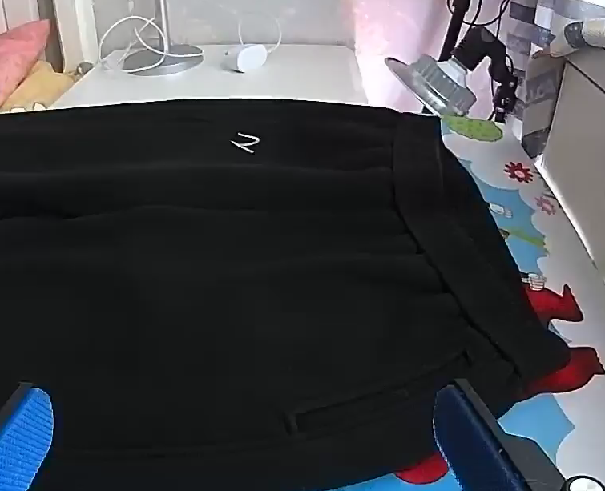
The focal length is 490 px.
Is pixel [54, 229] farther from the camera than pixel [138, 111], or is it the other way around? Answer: Pixel [138, 111] is further away.
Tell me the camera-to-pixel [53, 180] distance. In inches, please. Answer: Somewhere near 17 inches.
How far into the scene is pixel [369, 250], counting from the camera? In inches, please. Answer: 15 inches or so.
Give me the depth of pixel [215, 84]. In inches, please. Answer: Somewhere near 30 inches.
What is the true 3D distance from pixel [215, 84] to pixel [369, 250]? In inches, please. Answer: About 20 inches apart.
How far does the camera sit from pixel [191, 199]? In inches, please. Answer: The camera is 16 inches from pixel [191, 199].
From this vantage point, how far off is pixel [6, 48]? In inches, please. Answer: Depth: 31 inches.
